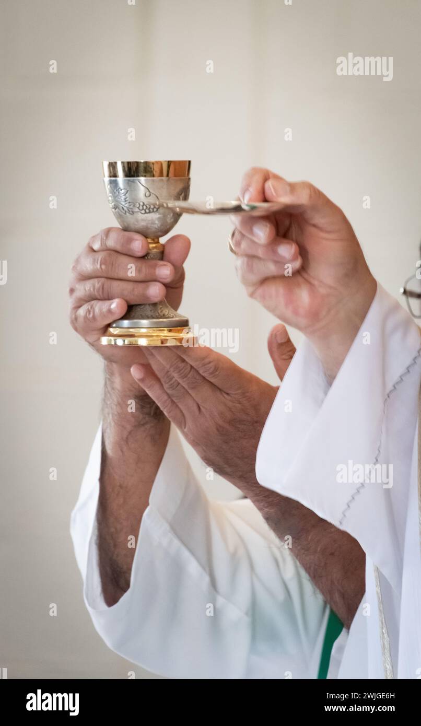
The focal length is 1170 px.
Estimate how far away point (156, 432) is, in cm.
154.7
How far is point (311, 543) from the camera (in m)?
1.432
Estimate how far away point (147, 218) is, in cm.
121.2
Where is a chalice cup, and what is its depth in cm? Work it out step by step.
Position in the image: (153, 225)
Endpoints: (146, 161), (149, 344)
Apparent span = √((149 - 146)² + (344 - 161)²) = 183 px
Actual span ≈ 19.0 cm
Depth = focal length × actual span / apparent span = 1170 × 19.0 / 183 = 121.5 cm
